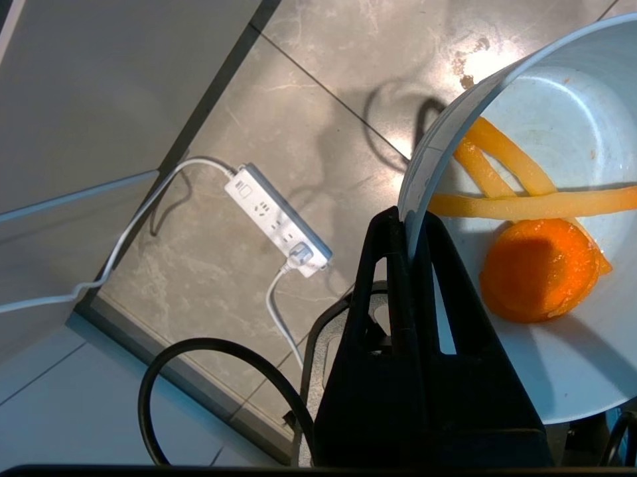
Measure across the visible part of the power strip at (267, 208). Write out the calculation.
True size ≈ 21.4 cm
Opposite edges: (236, 174), (322, 268)
Apparent size = √((322 − 236)² + (268 − 174)²) = 127 px
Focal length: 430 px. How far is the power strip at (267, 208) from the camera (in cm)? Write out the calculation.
Distance = focal length × true size ÷ apparent size = 430 × 21.4 ÷ 127 = 72.5 cm
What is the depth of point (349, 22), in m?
0.643
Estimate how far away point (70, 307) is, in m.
0.760
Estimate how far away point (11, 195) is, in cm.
41.0
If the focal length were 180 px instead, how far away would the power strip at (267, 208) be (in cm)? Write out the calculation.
Distance = focal length × true size ÷ apparent size = 180 × 21.4 ÷ 127 = 30.3 cm
